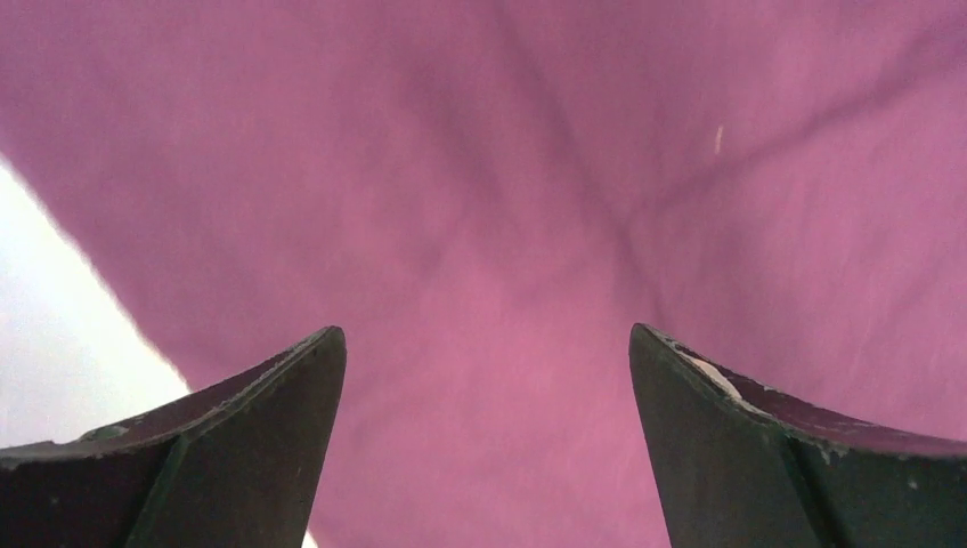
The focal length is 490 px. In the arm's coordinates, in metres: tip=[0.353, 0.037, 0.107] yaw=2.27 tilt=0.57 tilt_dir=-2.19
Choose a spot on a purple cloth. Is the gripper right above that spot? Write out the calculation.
Purple cloth: pixel (481, 179)
Going straight down, the gripper lands at: (517, 251)
Gap right in the image: about -0.016 m
Gap up in the image: about 0.033 m
Image right, in the arm's axes = (cos(yaw), sin(yaw)) = (cos(2.27), sin(2.27)) = (-0.644, 0.765)
Image up, in the arm's axes = (-sin(yaw), cos(yaw)) = (-0.765, -0.644)
Move = gap right * image right + gap up * image up = -0.016 * (-0.644, 0.765) + 0.033 * (-0.765, -0.644) = (-0.015, -0.033) m
Target = tip + move = (0.353, 0.037) + (-0.015, -0.033) = (0.338, 0.004) m
Distance to move = sqrt((-0.015)^2 + (-0.033)^2) = 0.036 m
Lined up (within 0.02 m)? 0.036 >= 0.02, so no
